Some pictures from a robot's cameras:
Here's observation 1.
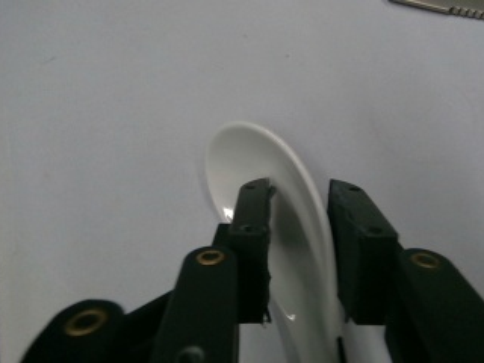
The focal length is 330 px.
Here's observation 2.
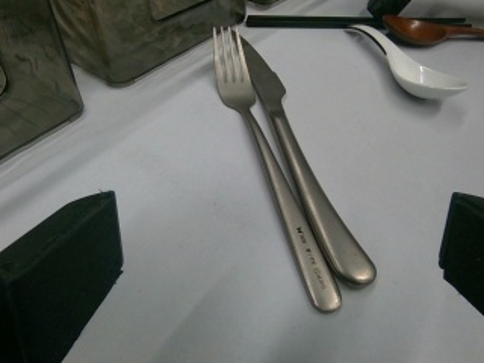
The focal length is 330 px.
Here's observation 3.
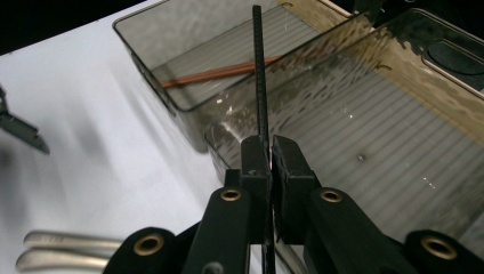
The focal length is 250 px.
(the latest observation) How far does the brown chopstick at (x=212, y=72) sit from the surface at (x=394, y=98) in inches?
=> 8.6 in.
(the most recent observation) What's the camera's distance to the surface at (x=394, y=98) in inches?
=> 11.3 in.
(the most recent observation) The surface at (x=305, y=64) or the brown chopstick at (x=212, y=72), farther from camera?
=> The brown chopstick at (x=212, y=72).
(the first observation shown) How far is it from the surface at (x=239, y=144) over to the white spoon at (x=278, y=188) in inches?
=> 0.8 in.
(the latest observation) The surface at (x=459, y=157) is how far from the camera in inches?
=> 9.6 in.
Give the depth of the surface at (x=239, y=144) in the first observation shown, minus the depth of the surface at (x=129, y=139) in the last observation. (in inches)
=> -6.8 in.
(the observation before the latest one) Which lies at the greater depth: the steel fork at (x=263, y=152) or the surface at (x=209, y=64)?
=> The surface at (x=209, y=64).
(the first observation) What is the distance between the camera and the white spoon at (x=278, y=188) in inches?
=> 3.6 in.
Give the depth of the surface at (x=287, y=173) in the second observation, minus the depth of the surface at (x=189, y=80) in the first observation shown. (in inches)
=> 1.7 in.
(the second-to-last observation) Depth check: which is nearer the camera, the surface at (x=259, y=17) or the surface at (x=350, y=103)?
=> The surface at (x=350, y=103).
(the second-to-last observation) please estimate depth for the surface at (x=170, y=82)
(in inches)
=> 8.9 in.
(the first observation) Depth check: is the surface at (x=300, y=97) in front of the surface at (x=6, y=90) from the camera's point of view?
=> Yes.
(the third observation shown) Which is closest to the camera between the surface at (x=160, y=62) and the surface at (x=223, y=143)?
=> The surface at (x=223, y=143).
